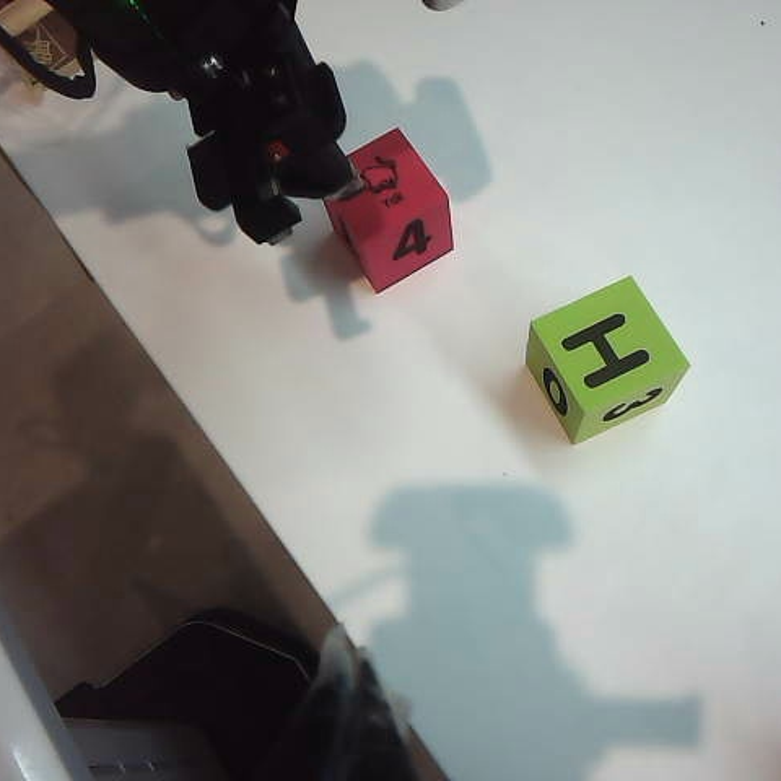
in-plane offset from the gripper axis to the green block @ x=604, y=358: Right: 0.085 meters and down: 0.077 meters
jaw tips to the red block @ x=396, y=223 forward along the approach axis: 0.285 meters
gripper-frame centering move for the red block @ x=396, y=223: Left: 0.009 meters and down: 0.038 meters
